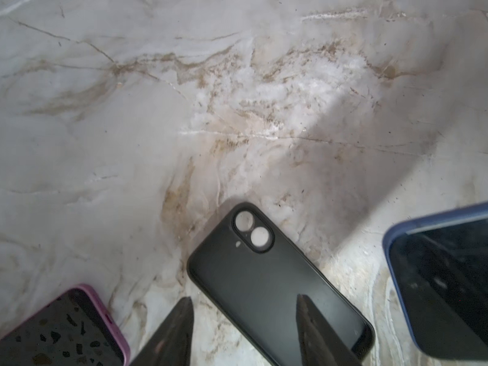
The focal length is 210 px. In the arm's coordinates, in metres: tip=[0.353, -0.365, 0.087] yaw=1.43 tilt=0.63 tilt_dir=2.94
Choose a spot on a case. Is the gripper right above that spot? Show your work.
Case: at (261, 278)
Spot straight below the gripper: (239, 275)
Error right in the picture ~ 0.019 m
Error up in the picture ~ -0.002 m
Picture right, in the arm's axes = (cos(yaw), sin(yaw)) = (cos(1.43), sin(1.43)) = (0.140, 0.990)
Picture up, in the arm's axes = (-sin(yaw), cos(yaw)) = (-0.990, 0.140)
Move = error right * picture right + error up * picture up = 0.019 * (0.140, 0.990) + (-0.002) * (-0.990, 0.140) = (0.005, 0.019) m
Goal = tip + move = (0.353, -0.365) + (0.005, 0.019) = (0.358, -0.346) m
Length of the move = sqrt(0.005**2 + 0.019**2) = 0.01965 m
Lined up (within 0.02 m)? 0.01965 < 0.02, so yes
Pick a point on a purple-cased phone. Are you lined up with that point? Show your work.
Purple-cased phone: at (62, 329)
Spot straight below the gripper: (239, 275)
Error right in the picture ~ -0.132 m
Error up in the picture ~ -0.033 m
Picture right, in the arm's axes = (cos(yaw), sin(yaw)) = (cos(1.43), sin(1.43)) = (0.140, 0.990)
Picture up, in the arm's axes = (-sin(yaw), cos(yaw)) = (-0.990, 0.140)
Move = error right * picture right + error up * picture up = -0.132 * (0.140, 0.990) + (-0.033) * (-0.990, 0.140) = (0.014, -0.135) m
Goal = tip + move = (0.353, -0.365) + (0.014, -0.135) = (0.367, -0.500) m
Length of the move = sqrt(0.014**2 + (-0.135)**2) = 0.136 m
Lined up (within 0.02 m)? 0.136 >= 0.02, so no
